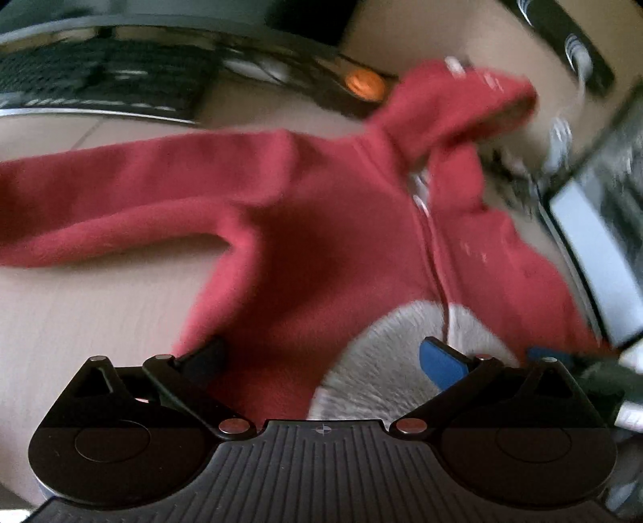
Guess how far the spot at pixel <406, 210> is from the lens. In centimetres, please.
29.3 cm

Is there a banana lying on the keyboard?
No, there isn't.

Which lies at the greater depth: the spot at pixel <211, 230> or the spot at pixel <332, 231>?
the spot at pixel <332, 231>

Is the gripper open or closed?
The gripper is open.

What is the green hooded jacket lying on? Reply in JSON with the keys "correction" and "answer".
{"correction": "The hooded jacket is red, not green.", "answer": "It is lying on a light-coloured tabletop."}

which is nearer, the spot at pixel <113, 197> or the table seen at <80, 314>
the table seen at <80, 314>

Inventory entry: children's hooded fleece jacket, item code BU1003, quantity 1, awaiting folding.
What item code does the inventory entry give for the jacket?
BU1003

